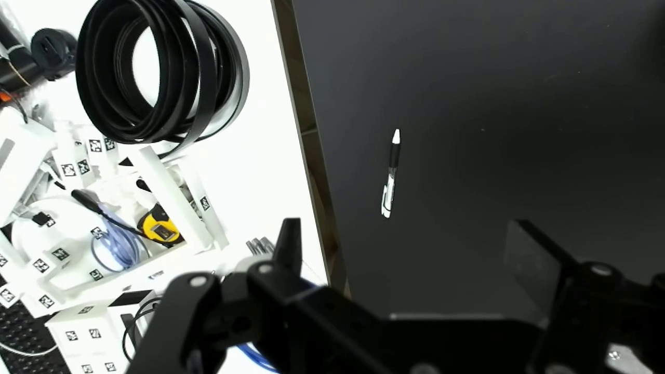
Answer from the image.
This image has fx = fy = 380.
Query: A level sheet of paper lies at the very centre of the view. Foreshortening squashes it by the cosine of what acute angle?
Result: roughly 20 degrees
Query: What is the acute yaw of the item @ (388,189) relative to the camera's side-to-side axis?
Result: roughly 86 degrees
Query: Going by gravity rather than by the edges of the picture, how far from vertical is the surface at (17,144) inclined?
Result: roughly 87 degrees
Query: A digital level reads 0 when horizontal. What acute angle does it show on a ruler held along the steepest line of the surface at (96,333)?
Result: roughly 1 degree
